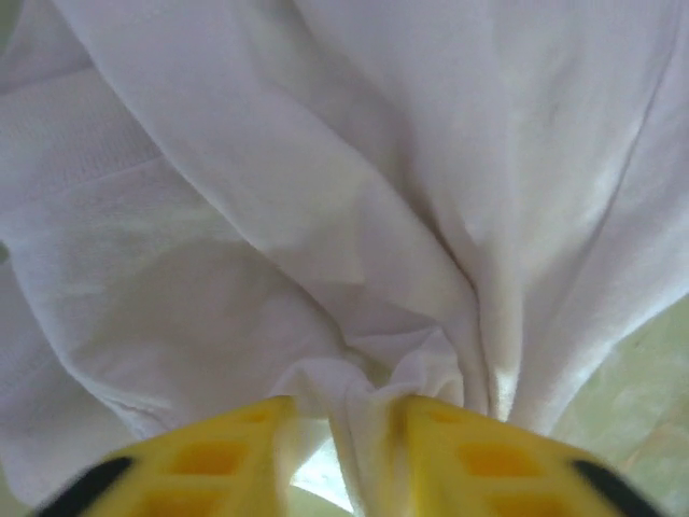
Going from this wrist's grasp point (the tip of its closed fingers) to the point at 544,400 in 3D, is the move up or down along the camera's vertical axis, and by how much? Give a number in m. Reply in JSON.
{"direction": "down", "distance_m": 0.024}

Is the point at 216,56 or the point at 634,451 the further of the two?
the point at 634,451

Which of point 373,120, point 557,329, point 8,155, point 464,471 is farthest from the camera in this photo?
point 557,329

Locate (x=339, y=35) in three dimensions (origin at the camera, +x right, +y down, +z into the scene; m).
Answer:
(-0.001, -0.055, 0.104)

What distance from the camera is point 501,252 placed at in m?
0.122

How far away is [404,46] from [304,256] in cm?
5.8

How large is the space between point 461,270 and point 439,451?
2.50 inches

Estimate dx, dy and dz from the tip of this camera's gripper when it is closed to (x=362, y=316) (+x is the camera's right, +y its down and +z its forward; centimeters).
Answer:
(0.4, -1.4, 2.3)

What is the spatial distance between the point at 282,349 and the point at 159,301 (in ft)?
0.115

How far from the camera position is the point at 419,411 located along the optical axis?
0.080 m

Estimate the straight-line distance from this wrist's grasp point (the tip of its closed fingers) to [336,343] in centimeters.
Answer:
2.6

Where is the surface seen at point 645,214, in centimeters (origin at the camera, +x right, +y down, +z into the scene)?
(10.9, -1.6, 15.2)

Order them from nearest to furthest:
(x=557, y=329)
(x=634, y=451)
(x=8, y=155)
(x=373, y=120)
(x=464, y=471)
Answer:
(x=464, y=471) < (x=8, y=155) < (x=373, y=120) < (x=557, y=329) < (x=634, y=451)

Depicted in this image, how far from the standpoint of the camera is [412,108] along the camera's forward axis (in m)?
0.110

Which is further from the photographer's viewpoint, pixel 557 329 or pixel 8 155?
pixel 557 329

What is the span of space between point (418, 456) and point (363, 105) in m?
0.085

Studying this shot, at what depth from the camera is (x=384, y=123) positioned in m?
0.113

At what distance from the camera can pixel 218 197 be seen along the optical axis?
0.329ft

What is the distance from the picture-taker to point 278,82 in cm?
10.4

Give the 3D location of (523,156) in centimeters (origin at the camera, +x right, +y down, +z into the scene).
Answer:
(5.8, -3.3, 13.7)

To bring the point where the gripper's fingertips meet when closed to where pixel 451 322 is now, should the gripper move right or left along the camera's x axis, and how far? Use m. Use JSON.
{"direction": "right", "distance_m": 0.028}

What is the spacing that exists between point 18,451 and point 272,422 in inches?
3.45

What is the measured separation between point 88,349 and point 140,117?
0.057 meters

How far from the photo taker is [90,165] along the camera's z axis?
96 mm

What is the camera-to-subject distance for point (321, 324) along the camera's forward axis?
0.399 feet

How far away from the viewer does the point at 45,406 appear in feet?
0.373
